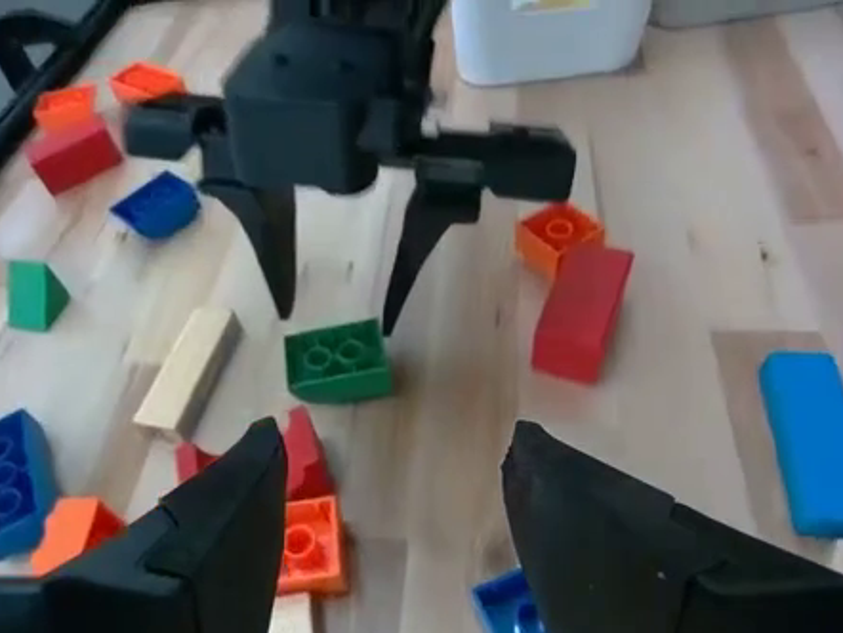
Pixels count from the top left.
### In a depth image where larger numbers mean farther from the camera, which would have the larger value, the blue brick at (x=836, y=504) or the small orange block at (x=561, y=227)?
The small orange block

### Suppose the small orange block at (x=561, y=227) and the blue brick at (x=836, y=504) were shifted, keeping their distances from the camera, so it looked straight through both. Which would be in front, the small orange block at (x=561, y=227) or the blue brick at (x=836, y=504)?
The blue brick

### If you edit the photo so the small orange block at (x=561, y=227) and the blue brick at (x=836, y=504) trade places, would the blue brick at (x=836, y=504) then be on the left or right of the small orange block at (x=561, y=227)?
Left

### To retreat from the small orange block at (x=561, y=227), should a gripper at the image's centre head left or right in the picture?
Left

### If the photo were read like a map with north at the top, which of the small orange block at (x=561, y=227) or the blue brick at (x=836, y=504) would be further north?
The small orange block

